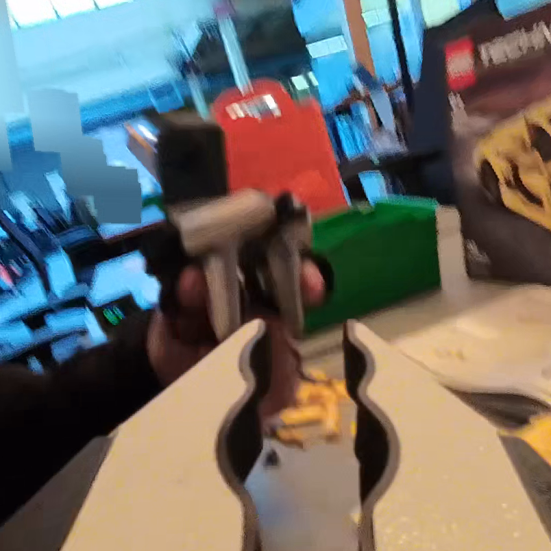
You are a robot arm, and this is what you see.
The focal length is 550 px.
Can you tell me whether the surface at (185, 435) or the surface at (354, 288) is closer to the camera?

surface at (185, 435)

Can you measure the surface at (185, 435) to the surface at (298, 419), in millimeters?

384

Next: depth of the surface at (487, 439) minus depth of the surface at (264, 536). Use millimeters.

-243

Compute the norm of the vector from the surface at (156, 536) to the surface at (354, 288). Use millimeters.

610

